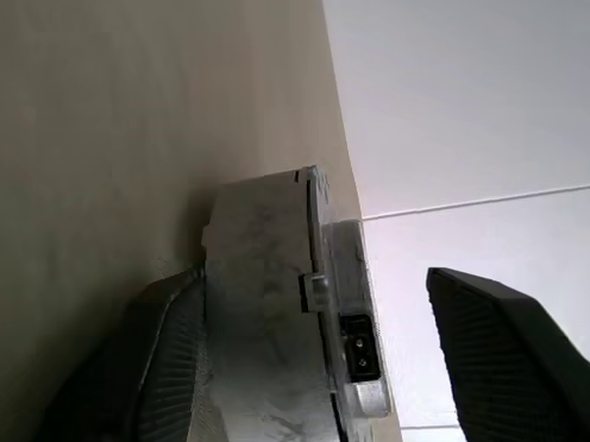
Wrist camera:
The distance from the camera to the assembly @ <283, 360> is 99 mm.
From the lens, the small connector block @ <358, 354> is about 106 mm away.
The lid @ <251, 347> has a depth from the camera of 100 mm.
